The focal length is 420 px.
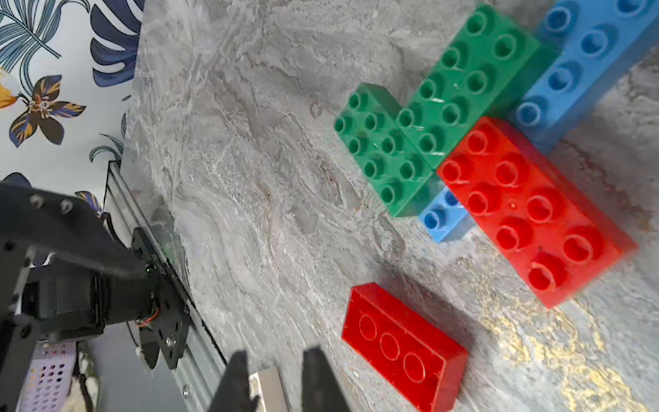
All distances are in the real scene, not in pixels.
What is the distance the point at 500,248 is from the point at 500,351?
0.234ft

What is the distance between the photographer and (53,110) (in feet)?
2.078

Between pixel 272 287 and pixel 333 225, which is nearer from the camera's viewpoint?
pixel 333 225

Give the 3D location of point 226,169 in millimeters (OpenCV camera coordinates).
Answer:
(-106, -36, 413)

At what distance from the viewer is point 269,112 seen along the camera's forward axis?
35.2 cm

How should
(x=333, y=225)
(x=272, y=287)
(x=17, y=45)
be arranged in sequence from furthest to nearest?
(x=17, y=45) → (x=272, y=287) → (x=333, y=225)

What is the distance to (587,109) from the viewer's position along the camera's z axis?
7.19 inches

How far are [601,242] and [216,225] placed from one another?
35.0 centimetres

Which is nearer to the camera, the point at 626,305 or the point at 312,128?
the point at 626,305

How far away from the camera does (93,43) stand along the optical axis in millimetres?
626

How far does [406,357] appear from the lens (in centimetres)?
23.4

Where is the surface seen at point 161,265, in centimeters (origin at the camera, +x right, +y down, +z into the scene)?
(-22.4, 7.0, 54.7)

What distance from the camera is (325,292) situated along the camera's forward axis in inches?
12.22

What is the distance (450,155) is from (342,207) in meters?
0.113

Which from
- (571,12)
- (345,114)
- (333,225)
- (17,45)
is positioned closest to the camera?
(571,12)

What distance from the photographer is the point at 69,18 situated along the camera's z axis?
59.2cm

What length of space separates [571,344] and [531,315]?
17mm

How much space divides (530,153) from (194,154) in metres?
0.384

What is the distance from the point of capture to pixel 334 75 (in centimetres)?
29.2

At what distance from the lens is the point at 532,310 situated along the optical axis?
20.9cm

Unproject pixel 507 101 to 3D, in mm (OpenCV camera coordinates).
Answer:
(73, -42, 180)

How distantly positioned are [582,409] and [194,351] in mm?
382

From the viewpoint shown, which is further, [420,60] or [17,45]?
[17,45]
